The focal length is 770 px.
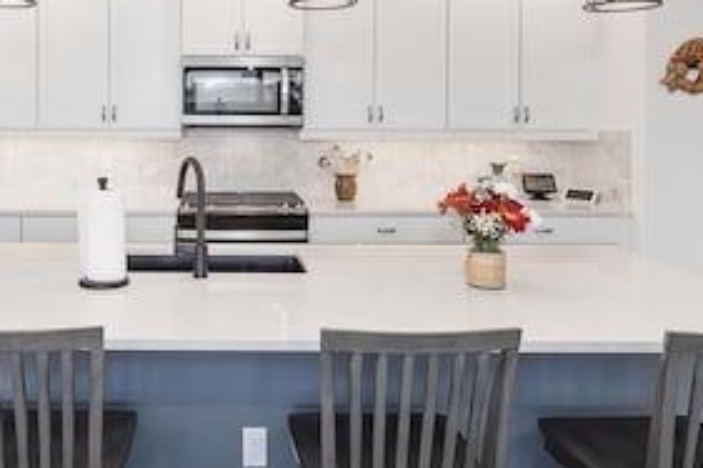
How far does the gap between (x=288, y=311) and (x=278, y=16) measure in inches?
112

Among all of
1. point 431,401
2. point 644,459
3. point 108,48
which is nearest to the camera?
point 431,401

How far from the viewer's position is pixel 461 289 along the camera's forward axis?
8.37ft

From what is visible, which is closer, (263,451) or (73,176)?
(263,451)

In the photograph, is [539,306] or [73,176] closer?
[539,306]

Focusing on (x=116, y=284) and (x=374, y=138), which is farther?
(x=374, y=138)

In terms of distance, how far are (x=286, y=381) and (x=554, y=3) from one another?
11.3 feet

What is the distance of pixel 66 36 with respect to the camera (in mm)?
4432

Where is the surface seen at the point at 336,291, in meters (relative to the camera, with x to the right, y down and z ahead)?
(-0.06, 0.17, 2.44)

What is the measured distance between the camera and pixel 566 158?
17.4 feet

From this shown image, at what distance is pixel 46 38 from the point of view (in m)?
4.42

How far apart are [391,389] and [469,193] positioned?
2.12 ft

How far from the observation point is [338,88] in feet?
15.5

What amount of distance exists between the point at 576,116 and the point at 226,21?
222 centimetres

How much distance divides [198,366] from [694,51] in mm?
3501

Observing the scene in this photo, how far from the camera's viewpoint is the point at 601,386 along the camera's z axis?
99.7 inches

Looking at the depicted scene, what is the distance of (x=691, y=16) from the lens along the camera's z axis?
4.56 m

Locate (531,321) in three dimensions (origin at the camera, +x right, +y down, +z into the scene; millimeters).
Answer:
(448, 214, 2161)

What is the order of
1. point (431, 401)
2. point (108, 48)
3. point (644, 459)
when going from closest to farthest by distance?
point (431, 401) → point (644, 459) → point (108, 48)

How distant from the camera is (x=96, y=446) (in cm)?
168

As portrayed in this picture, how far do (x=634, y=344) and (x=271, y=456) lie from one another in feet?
3.45

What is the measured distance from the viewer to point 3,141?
4763mm

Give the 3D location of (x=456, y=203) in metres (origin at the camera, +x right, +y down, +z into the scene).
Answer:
(0.31, -0.10, 2.50)
